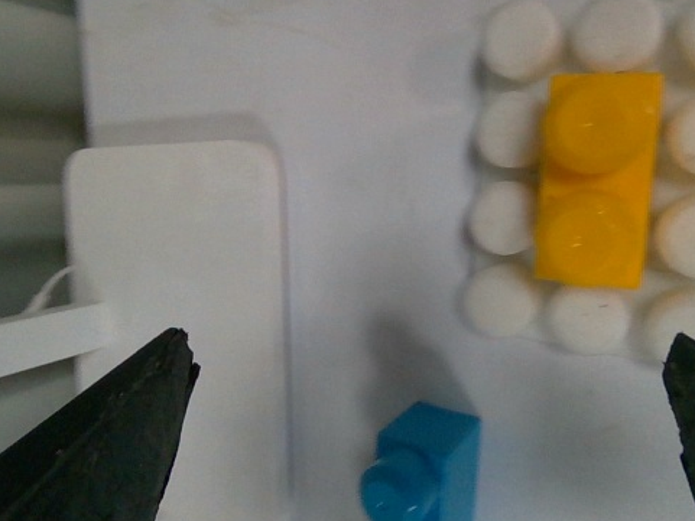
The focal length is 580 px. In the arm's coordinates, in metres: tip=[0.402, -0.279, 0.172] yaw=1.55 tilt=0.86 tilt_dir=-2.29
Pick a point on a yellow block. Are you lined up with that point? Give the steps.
Yellow block: pixel (601, 123)
Going straight down, the gripper lands at: (654, 296)
Gap right in the image ~ -0.010 m
Gap up in the image ~ 0.060 m
Image right, in the arm's axes = (cos(yaw), sin(yaw)) = (cos(1.55), sin(1.55)) = (0.021, 1.000)
Image up, in the arm's axes = (-sin(yaw), cos(yaw)) = (-1.000, 0.021)
Move = gap right * image right + gap up * image up = -0.010 * (0.021, 1.000) + 0.060 * (-1.000, 0.021) = (-0.060, -0.009) m
Target = tip + move = (0.402, -0.279) + (-0.060, -0.009) = (0.342, -0.288) m
Length of the move = sqrt((-0.060)**2 + (-0.009)**2) = 0.061 m
Lined up (within 0.02 m)? 0.061 >= 0.02, so no
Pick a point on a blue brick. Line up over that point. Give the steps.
Blue brick: pixel (418, 487)
Going straight down, the gripper lands at: (654, 296)
Gap right in the image ~ -0.072 m
Gap up in the image ~ -0.079 m
Image right, in the arm's axes = (cos(yaw), sin(yaw)) = (cos(1.55), sin(1.55)) = (0.021, 1.000)
Image up, in the arm's axes = (-sin(yaw), cos(yaw)) = (-1.000, 0.021)
Move = gap right * image right + gap up * image up = -0.072 * (0.021, 1.000) + (-0.079) * (-1.000, 0.021) = (0.077, -0.074) m
Target = tip + move = (0.402, -0.279) + (0.077, -0.074) = (0.479, -0.353) m
Length of the move = sqrt(0.077**2 + (-0.074)**2) = 0.107 m
Already lined up (within 0.02 m)? 0.107 >= 0.02, so no
